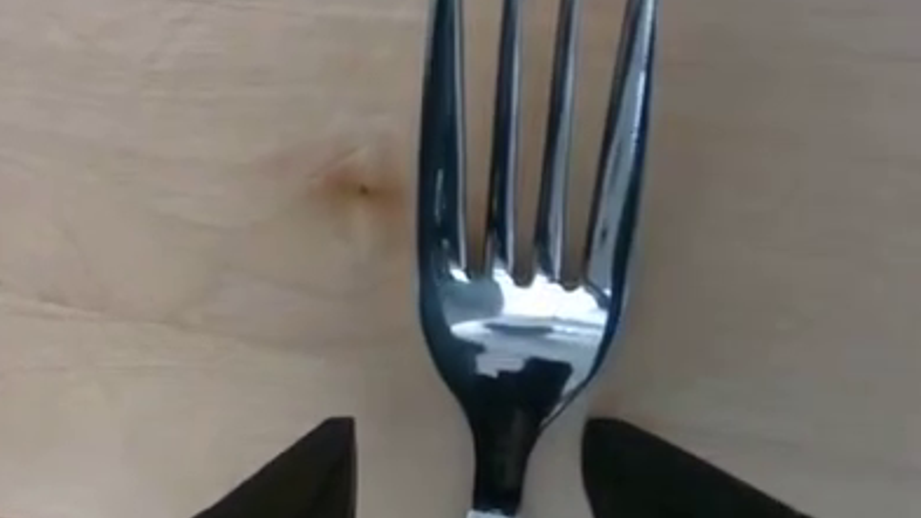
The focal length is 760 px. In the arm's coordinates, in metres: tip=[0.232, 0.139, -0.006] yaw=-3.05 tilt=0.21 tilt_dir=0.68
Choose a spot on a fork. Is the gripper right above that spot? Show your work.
Fork: pixel (519, 315)
Spot straight below the gripper: (472, 445)
Offset right in the picture ≈ 0.005 m
Offset up in the picture ≈ 0.024 m
Picture right, in the arm's axes = (cos(yaw), sin(yaw)) = (cos(-3.05), sin(-3.05)) = (-0.996, -0.091)
Picture up, in the arm's axes = (-sin(yaw), cos(yaw)) = (0.091, -0.996)
Move = offset right × picture right + offset up × picture up = 0.005 × (-0.996, -0.091) + 0.024 × (0.091, -0.996) = (-0.003, -0.024) m
Goal = tip + move = (0.232, 0.139) + (-0.003, -0.024) = (0.229, 0.115) m
Distance to move = √((-0.003)² + (-0.024)²) = 0.024 m
Lined up (within 0.02 m)? 0.024 ≥ 0.02, so no
